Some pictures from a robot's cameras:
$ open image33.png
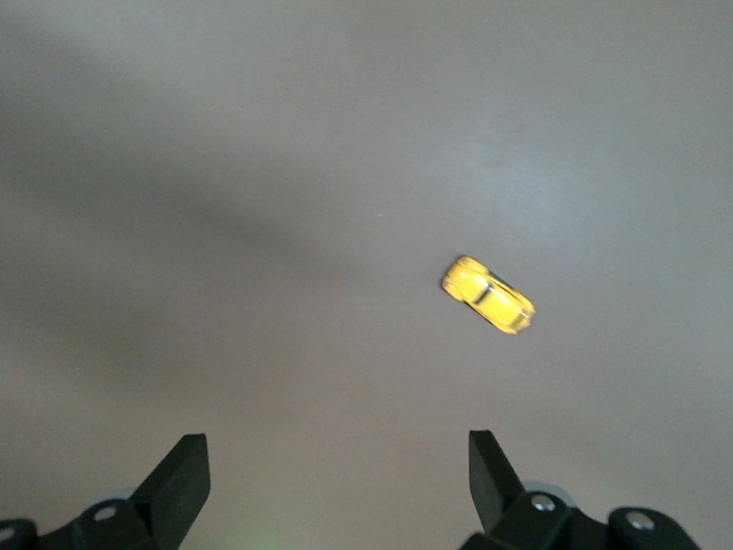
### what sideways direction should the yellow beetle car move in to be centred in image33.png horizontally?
left

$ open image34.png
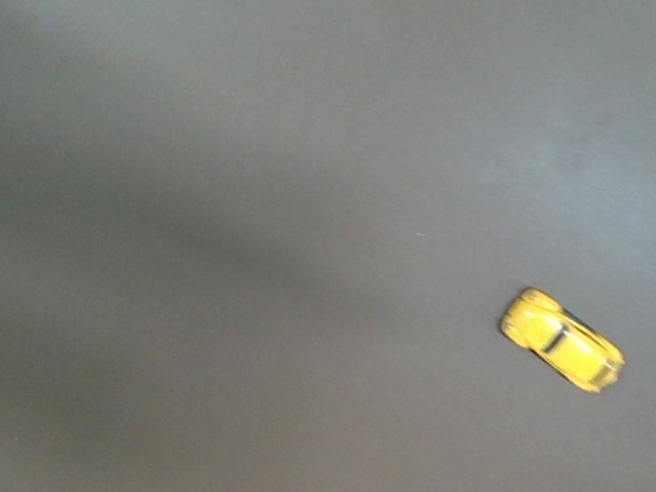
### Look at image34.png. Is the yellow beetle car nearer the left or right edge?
right

